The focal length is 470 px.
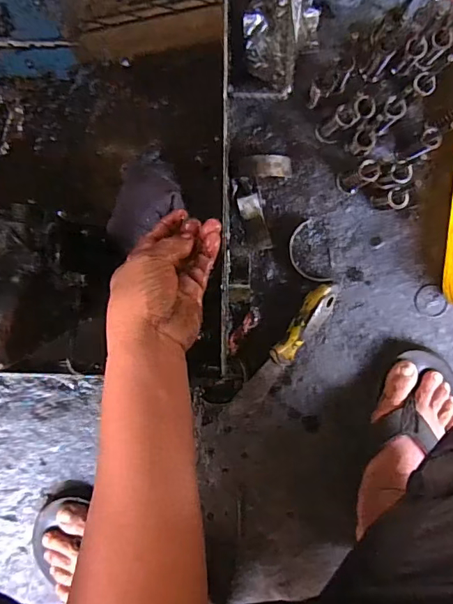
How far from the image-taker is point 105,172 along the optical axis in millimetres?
522

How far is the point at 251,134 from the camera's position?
20.83 inches

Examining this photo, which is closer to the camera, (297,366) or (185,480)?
(185,480)

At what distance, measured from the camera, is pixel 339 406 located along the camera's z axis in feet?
1.792

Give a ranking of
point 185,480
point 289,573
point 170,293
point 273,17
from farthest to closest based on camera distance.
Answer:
point 289,573, point 273,17, point 170,293, point 185,480

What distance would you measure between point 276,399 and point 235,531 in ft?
0.575

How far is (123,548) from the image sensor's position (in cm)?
28.2

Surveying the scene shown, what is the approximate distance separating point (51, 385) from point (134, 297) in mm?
288

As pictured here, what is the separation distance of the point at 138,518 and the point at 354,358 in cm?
33.8

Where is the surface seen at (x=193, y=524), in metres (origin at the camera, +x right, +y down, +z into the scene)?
(-0.021, 0.143, 0.308)

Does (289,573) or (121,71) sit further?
(289,573)

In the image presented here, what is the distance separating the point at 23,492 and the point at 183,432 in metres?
0.352

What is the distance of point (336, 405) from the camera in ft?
1.791

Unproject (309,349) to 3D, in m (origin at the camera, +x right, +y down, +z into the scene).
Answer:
(0.099, 0.056, 0.553)

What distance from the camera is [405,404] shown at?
0.519 m

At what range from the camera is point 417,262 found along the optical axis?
54.0 cm

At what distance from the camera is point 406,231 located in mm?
540

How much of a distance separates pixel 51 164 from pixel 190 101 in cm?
17.0

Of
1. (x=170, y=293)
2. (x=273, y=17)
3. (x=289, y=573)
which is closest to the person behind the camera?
(x=170, y=293)

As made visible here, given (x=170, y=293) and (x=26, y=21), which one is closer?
(x=170, y=293)

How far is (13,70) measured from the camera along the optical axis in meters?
0.521

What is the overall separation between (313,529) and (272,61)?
1.817ft

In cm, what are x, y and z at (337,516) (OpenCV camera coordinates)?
(13.7, 26.2, 57.5)
